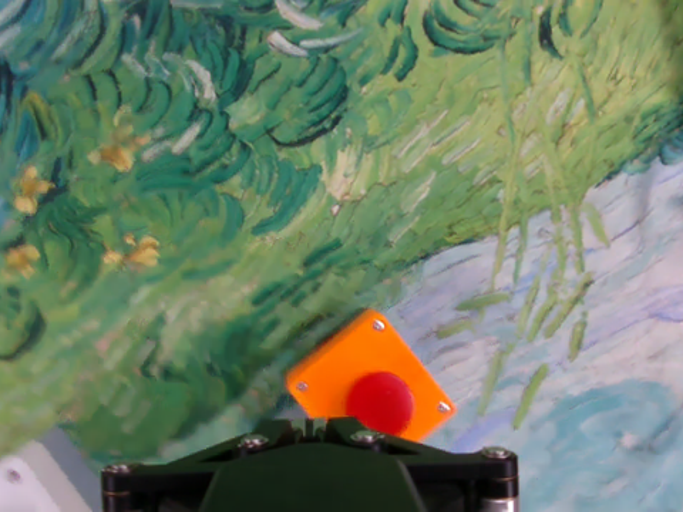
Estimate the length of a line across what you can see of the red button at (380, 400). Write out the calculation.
Physical span ≈ 3.6 cm
Opposite edges: (352, 386), (411, 416)
Span in the image = √((411 - 352)² + (416 - 386)²) = 66 px
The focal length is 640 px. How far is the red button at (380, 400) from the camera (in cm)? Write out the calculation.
Distance from the camera = focal length × physical span / span in the image = 640 × 3.6 / 66 = 34.9 cm
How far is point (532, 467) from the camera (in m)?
0.458
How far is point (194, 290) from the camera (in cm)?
44.3
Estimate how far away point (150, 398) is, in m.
0.441
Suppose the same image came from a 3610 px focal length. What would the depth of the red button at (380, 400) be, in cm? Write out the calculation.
Distance from the camera = focal length × physical span / span in the image = 3610 × 3.6 / 66 = 196.9 cm
